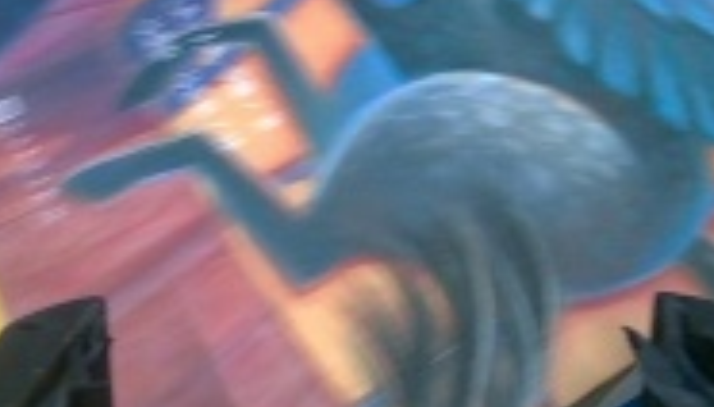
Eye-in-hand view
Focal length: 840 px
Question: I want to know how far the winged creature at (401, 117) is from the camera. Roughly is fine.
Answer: Approximately 13 centimetres

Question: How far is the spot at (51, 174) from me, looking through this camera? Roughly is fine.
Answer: Approximately 13 centimetres

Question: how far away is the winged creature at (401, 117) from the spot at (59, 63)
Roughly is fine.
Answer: Approximately 6 centimetres

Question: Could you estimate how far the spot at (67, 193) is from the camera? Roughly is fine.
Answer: Approximately 13 centimetres

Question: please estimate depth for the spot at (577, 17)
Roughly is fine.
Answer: Approximately 14 centimetres

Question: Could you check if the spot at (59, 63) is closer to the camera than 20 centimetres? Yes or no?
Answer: Yes

